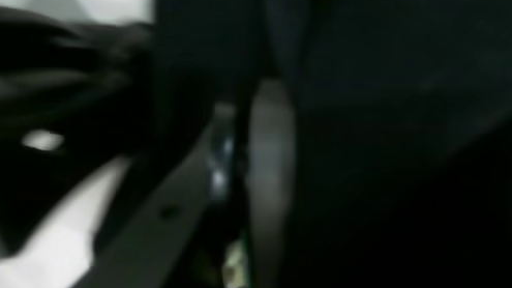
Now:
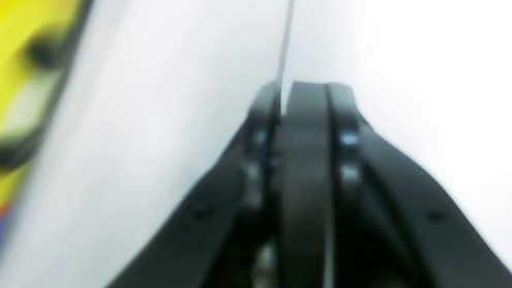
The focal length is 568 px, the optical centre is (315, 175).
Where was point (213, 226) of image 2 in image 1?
on the gripper
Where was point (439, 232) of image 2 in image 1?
on the gripper
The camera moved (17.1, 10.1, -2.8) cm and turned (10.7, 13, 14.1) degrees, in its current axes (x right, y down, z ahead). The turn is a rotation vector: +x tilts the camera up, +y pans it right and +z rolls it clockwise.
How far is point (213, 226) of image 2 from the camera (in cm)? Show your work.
In image 1: it moves with the camera, so can't triangulate
Depth by eye ≈ 8.3 cm
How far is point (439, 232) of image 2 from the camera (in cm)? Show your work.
In image 1: it moves with the camera, so can't triangulate
Depth by eye ≈ 8.1 cm
